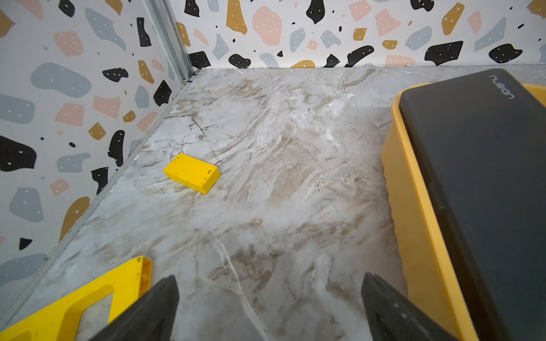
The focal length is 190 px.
the yellow box at pixel (198,174) width across	32 millimeters
est. distance the yellow box at pixel (198,174) to the yellow bin at pixel (435,293)	216 millimeters
the yellow box at pixel (198,174) compared to the yellow bin, nearer	The yellow bin
